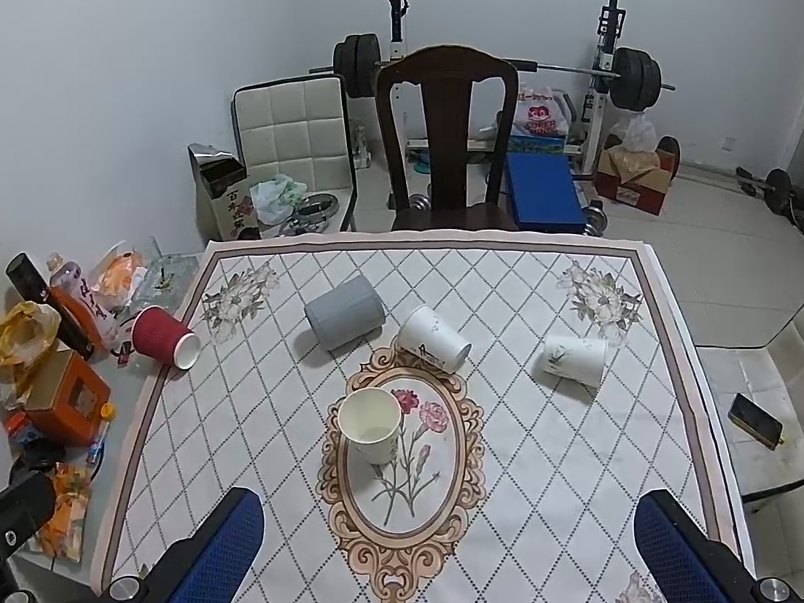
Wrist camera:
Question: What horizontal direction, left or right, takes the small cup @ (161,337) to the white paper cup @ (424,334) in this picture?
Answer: right

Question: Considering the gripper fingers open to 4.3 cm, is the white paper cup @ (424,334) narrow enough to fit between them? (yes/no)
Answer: no

